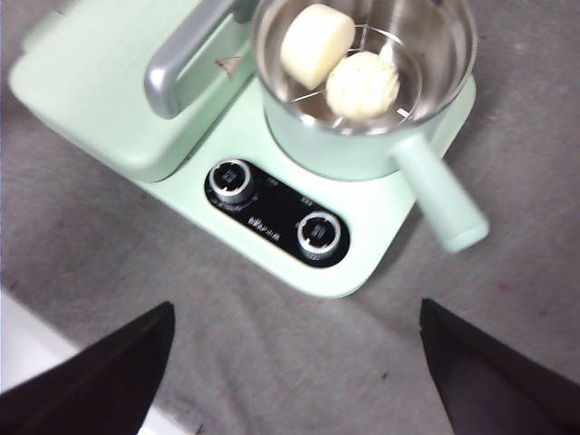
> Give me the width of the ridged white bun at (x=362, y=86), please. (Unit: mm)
~52 mm.
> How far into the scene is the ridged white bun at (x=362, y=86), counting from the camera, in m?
~0.294 m.
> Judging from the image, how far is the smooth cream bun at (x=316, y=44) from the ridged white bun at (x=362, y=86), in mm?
~46 mm.
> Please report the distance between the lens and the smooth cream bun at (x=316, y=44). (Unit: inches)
~11.8 in.
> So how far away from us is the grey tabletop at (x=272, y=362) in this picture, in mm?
~352 mm.
